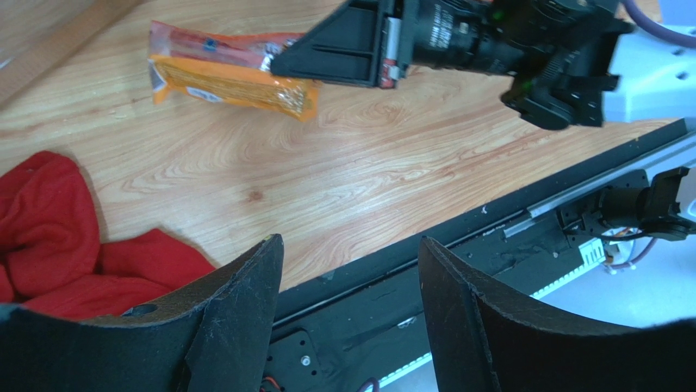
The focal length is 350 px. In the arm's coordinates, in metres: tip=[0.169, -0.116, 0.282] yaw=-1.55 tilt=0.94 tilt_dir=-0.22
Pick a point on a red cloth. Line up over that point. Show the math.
Red cloth: at (78, 279)
Going straight down, the gripper lands at: (281, 220)
Offset right in the image: about -0.186 m
Offset up in the image: about -0.051 m
Image right, in the arm's axes = (cos(yaw), sin(yaw)) = (cos(-1.55), sin(-1.55)) = (0.021, -1.000)
Image up, in the arm's axes = (-sin(yaw), cos(yaw)) = (1.000, 0.021)
Move = offset right * image right + offset up * image up = -0.186 * (0.021, -1.000) + (-0.051) * (1.000, 0.021) = (-0.055, 0.185) m
New position = tip + move = (0.169, -0.116) + (-0.055, 0.185) = (0.114, 0.069) m
Length of the move = sqrt((-0.055)^2 + 0.185^2) = 0.193 m
Lined up already (within 0.02 m)? 0.193 >= 0.02, so no
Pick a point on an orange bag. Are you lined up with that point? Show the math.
Orange bag: at (206, 66)
Going straight down, the gripper lands at: (281, 220)
Offset right in the image: about -0.073 m
Offset up in the image: about 0.127 m
Image right, in the arm's axes = (cos(yaw), sin(yaw)) = (cos(-1.55), sin(-1.55)) = (0.021, -1.000)
Image up, in the arm's axes = (-sin(yaw), cos(yaw)) = (1.000, 0.021)
Move = offset right * image right + offset up * image up = -0.073 * (0.021, -1.000) + 0.127 * (1.000, 0.021) = (0.125, 0.076) m
New position = tip + move = (0.169, -0.116) + (0.125, 0.076) = (0.294, -0.040) m
Length of the move = sqrt(0.125^2 + 0.076^2) = 0.146 m
Lined up (within 0.02 m)? 0.146 >= 0.02, so no
